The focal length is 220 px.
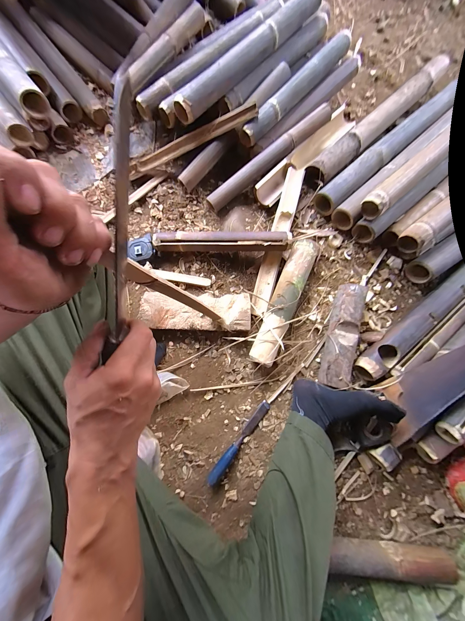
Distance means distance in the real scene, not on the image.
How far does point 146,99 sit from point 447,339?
3.420ft

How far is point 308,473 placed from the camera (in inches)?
16.81

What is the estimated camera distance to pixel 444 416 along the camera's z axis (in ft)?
1.610

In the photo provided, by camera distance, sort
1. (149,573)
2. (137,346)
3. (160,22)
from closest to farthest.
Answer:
(137,346)
(149,573)
(160,22)

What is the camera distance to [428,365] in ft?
1.727

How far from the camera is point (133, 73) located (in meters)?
0.630

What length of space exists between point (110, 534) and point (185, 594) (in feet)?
0.768

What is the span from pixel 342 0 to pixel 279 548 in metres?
1.805

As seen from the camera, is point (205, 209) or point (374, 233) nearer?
point (374, 233)

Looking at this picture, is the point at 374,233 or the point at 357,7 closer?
the point at 374,233

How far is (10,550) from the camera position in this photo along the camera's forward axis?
0.205 m

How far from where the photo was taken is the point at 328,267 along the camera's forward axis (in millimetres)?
655

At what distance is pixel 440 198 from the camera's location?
63.6cm

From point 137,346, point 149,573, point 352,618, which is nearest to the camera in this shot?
point 137,346

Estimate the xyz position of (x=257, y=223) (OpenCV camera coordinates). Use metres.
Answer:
(0.077, -0.273, 0.679)

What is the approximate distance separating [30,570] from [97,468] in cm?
14.8

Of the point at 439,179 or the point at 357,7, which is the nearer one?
the point at 439,179

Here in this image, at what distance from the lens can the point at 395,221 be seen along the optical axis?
63.8cm

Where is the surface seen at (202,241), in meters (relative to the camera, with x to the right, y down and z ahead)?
(-0.084, -0.192, 0.601)

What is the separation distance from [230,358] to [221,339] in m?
0.057

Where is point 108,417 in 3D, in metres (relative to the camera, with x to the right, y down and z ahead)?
(-0.110, 0.095, 0.192)

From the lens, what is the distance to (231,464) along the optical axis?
0.543 m

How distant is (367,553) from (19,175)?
800 mm
